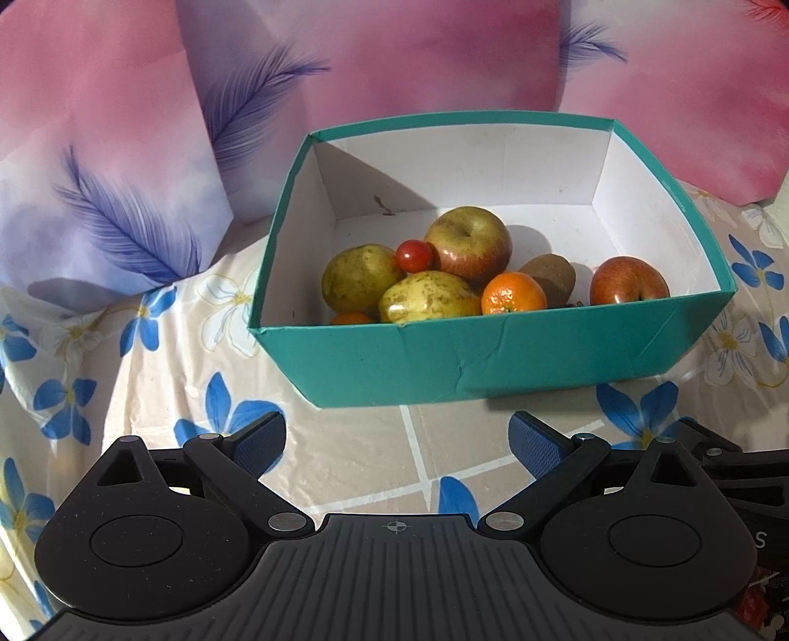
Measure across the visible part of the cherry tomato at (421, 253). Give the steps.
Real span ≈ 2.9 cm
Endpoints: (396, 259), (436, 251)
Span in pixels = sqrt((436 - 396)^2 + (259 - 251)^2) = 41 px
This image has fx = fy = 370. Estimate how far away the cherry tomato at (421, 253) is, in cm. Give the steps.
Distance from the camera = focal length * real span / span in pixels = 370 * 2.9 / 41 = 26.2 cm
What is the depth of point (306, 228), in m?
0.28
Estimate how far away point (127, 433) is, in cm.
26.4
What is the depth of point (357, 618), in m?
0.04
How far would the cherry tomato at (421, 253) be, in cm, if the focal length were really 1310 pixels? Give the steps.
Distance from the camera = focal length * real span / span in pixels = 1310 * 2.9 / 41 = 92.7 cm
